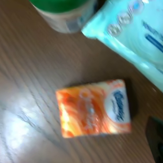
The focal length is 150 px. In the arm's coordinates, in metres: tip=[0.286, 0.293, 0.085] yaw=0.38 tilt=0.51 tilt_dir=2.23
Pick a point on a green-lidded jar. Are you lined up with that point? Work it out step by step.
Green-lidded jar: pixel (62, 7)
Spot straight below the gripper: (74, 115)
Error right in the picture ≈ -0.005 m
Error up in the picture ≈ 0.090 m
Picture right, in the arm's axes = (cos(yaw), sin(yaw)) = (cos(0.38), sin(0.38)) = (0.929, 0.371)
Picture up, in the arm's axes = (-sin(yaw), cos(yaw)) = (-0.371, 0.929)
Move = error right · picture right + error up · picture up = -0.005 · (0.929, 0.371) + 0.090 · (-0.371, 0.929) = (-0.038, 0.082) m
New position = tip + move = (0.286, 0.293) + (-0.038, 0.082) = (0.248, 0.375) m
Distance to move = √((-0.038)² + 0.082²) = 0.090 m
Lined up (within 0.02 m)? 0.090 ≥ 0.02, so no
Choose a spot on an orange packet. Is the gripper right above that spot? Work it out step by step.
Orange packet: pixel (94, 113)
Spot straight below the gripper: (74, 115)
Error right in the picture ≈ 0.020 m
Error up in the picture ≈ 0.002 m
Picture right, in the arm's axes = (cos(yaw), sin(yaw)) = (cos(0.38), sin(0.38)) = (0.929, 0.371)
Picture up, in the arm's axes = (-sin(yaw), cos(yaw)) = (-0.371, 0.929)
Move = error right · picture right + error up · picture up = 0.020 · (0.929, 0.371) + 0.002 · (-0.371, 0.929) = (0.018, 0.009) m
New position = tip + move = (0.286, 0.293) + (0.018, 0.009) = (0.304, 0.302) m
Distance to move = √(0.018² + 0.009²) = 0.02012 m
Lined up (within 0.02 m)? 0.02012 ≥ 0.02, so no
